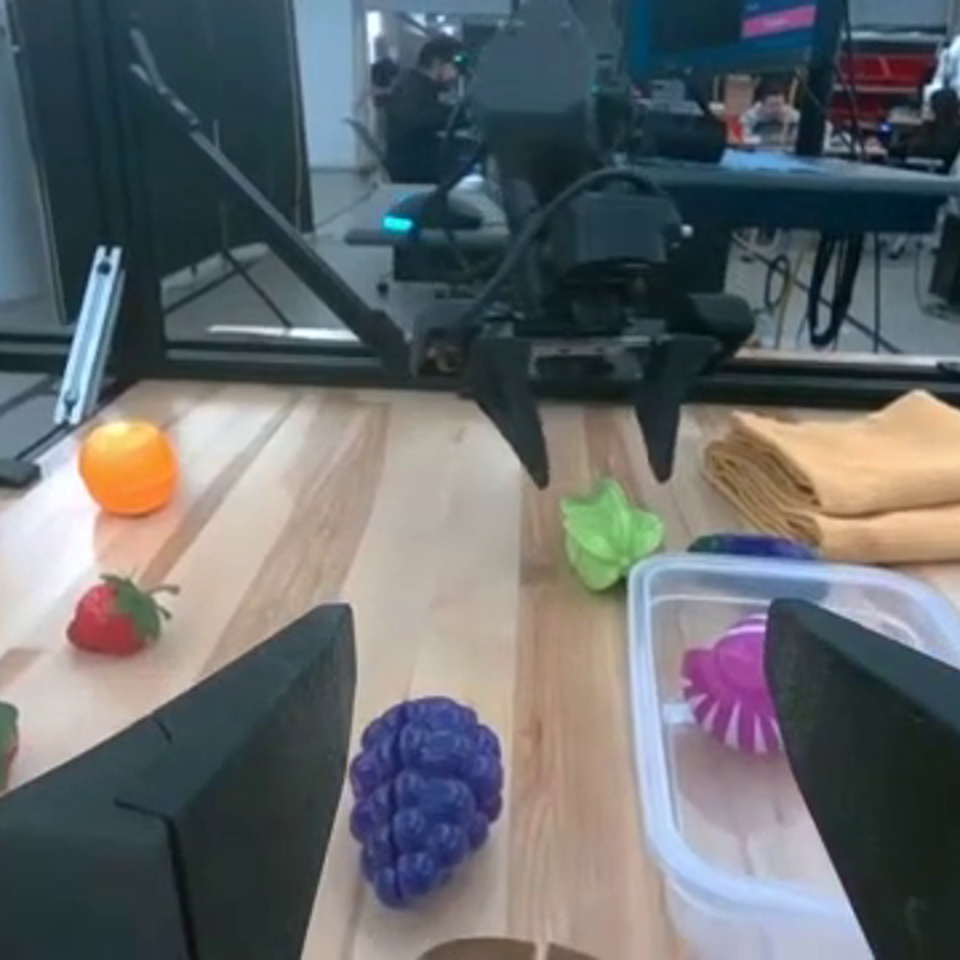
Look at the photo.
**If the camera had to dodge the strawberry at pixel (118, 612), which way should it dodge, right or left?**
right

**After turning the image 90 degrees counterclockwise, is the strawberry at pixel (118, 612) above or below the small pink ball at pixel (729, 697)?**
below

**With x counting up from the image's left edge, would assigning the orange at pixel (132, 476)'s x to the small pink ball at pixel (729, 697) by mistake give an x that is too large or too small?**
too small

**If pixels are streamed from the bottom row upward, does the small pink ball at pixel (729, 697) arrive after the orange at pixel (132, 476)?**
no

**If you faced the camera, which of your ears, left or right, would be nearer to the cloth at pixel (900, 484)?**
left

